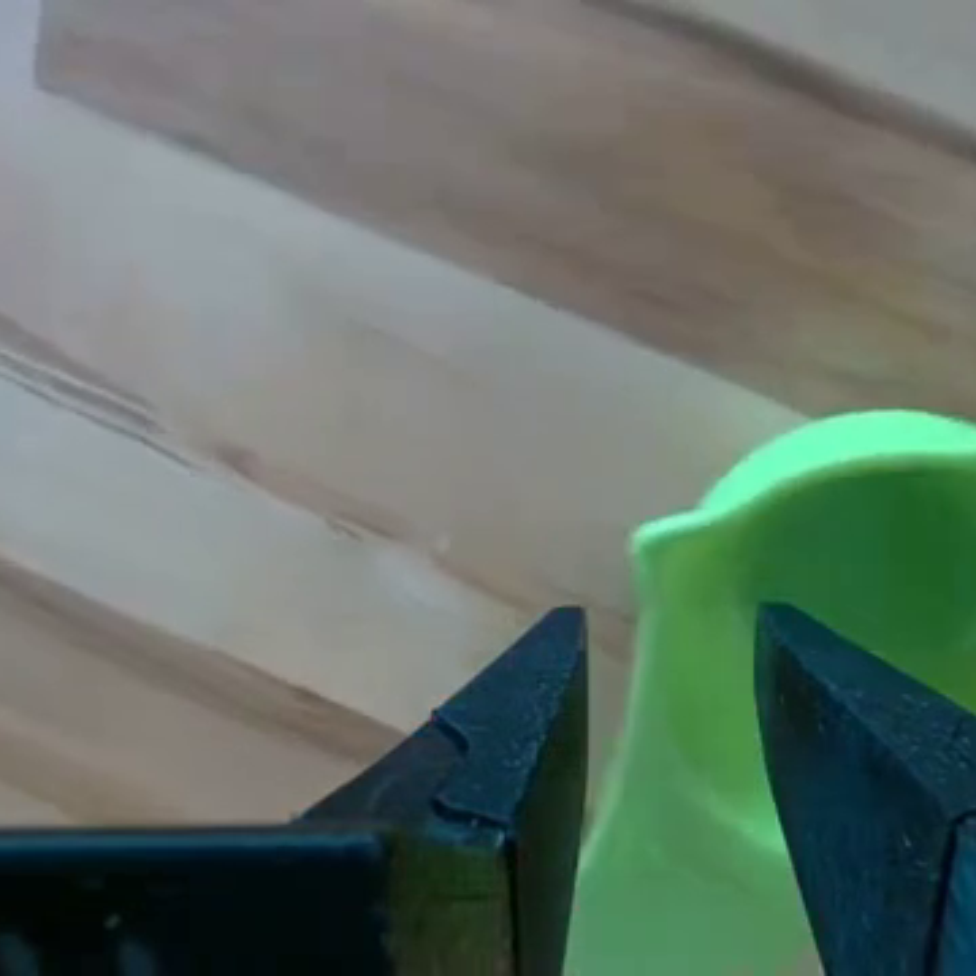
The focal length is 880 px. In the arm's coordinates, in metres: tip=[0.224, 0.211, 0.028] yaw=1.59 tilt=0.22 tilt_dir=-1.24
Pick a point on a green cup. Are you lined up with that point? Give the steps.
Green cup: pixel (963, 540)
Where the gripper would land: (707, 515)
Error right in the image ≈ 0.037 m
Error up in the image ≈ 0.003 m
Image right, in the arm's axes = (cos(yaw), sin(yaw)) = (cos(1.59), sin(1.59)) = (-0.019, 1.000)
Image up, in the arm's axes = (-sin(yaw), cos(yaw)) = (-1.000, -0.019)
Move = error right × image right + error up × image up = 0.037 × (-0.019, 1.000) + 0.003 × (-1.000, -0.019) = (-0.004, 0.037) m
Target = tip + move = (0.224, 0.211) + (-0.004, 0.037) = (0.220, 0.248) m
Length of the move = √((-0.004)² + 0.037²) = 0.037 m
Lined up (within 0.02 m)? 0.037 ≥ 0.02, so no
